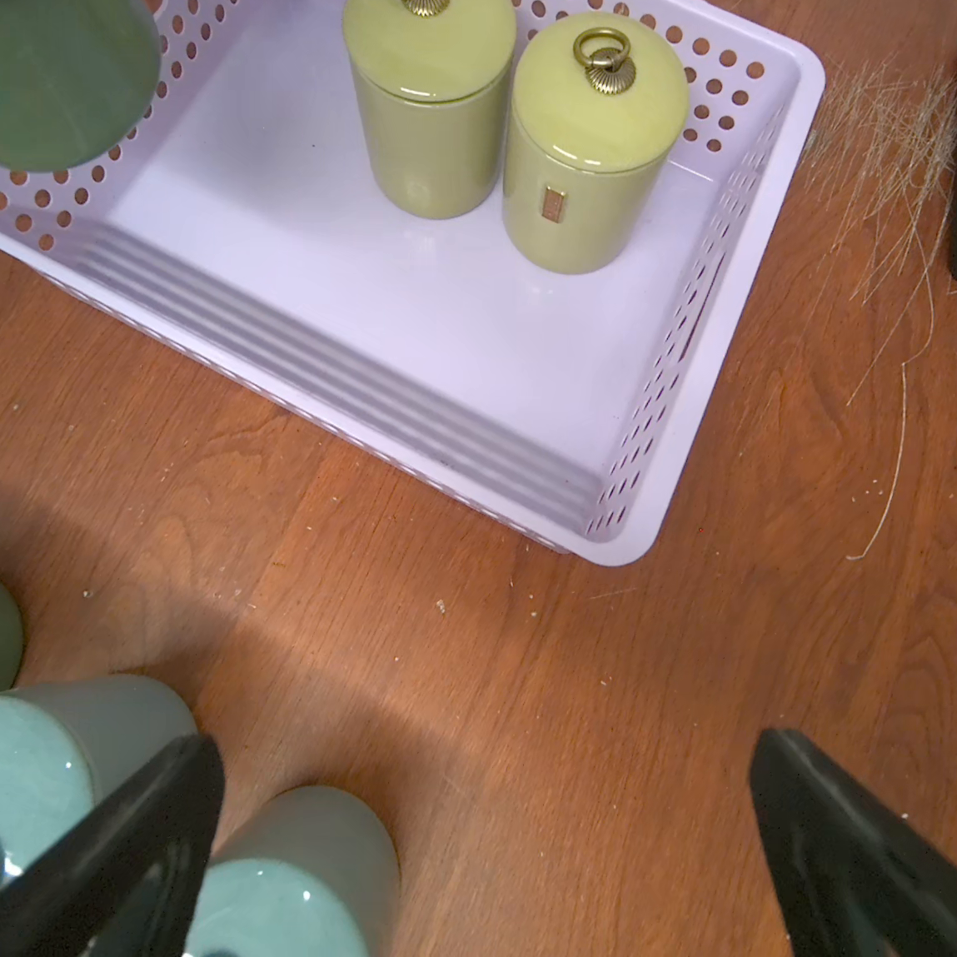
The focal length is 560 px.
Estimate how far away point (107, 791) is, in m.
0.185
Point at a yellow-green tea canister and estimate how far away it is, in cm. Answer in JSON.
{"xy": [602, 87], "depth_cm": 23.8}
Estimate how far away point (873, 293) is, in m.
0.327
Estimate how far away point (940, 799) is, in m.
0.264
